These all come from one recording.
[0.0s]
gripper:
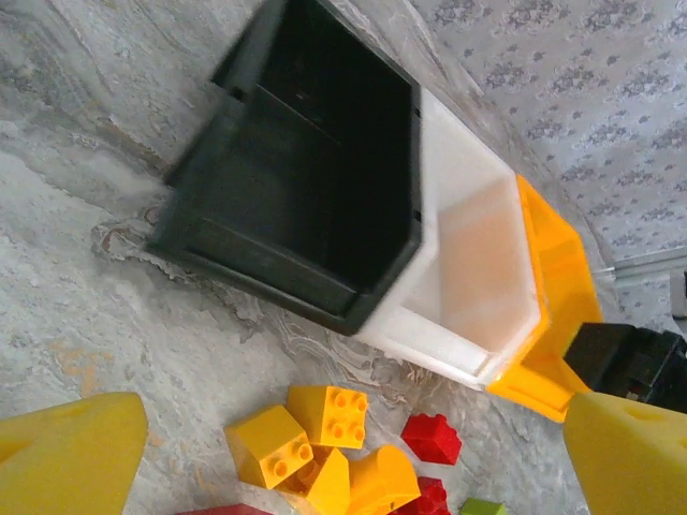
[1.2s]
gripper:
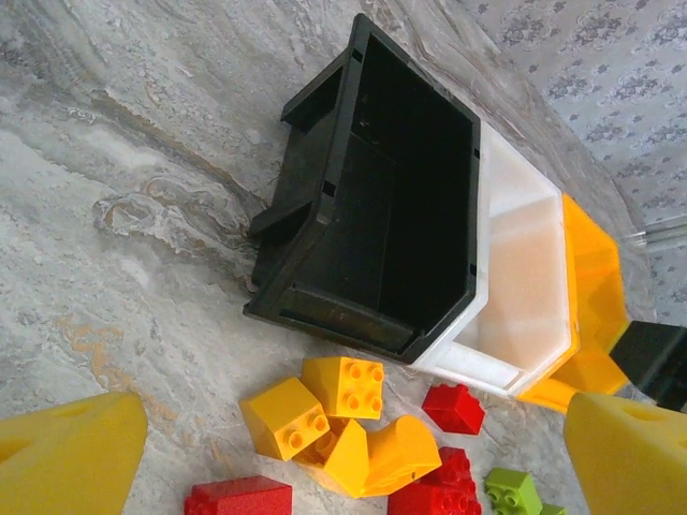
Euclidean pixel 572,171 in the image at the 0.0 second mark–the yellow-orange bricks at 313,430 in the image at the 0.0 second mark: 0.639 metres
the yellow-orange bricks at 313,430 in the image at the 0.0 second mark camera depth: 0.234 metres
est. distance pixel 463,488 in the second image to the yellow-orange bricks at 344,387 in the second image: 0.139 metres
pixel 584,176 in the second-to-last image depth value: 0.688 metres
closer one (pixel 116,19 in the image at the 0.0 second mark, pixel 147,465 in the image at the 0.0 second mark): Pixel 147,465 in the image at the 0.0 second mark
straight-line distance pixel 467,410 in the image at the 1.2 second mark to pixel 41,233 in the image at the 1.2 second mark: 0.278 metres
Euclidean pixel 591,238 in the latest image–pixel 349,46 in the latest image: 0.306 metres
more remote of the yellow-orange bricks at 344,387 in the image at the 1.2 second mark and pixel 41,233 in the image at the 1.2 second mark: The yellow-orange bricks at 344,387 in the image at the 1.2 second mark
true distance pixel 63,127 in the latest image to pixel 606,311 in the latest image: 0.456 metres
